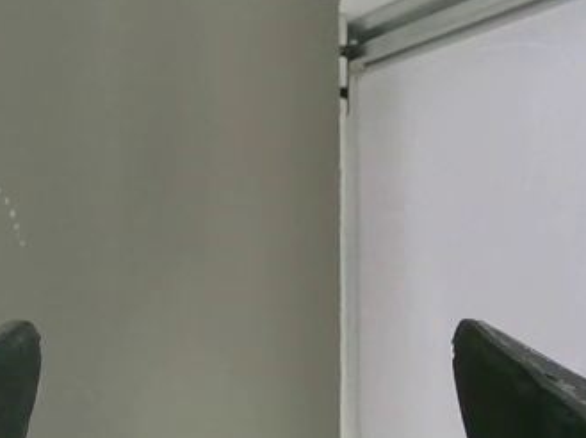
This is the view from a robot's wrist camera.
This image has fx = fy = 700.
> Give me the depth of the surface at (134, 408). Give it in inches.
I'd estimate 13.8 in.
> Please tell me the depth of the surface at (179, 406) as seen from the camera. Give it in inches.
About 14.4 in from the camera.
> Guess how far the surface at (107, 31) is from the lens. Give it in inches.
Roughly 14.0 in.
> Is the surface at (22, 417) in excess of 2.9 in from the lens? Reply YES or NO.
YES
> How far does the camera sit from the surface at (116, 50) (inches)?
Roughly 14.1 in.
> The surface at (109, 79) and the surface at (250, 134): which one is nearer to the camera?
The surface at (109, 79) is the nearer one.
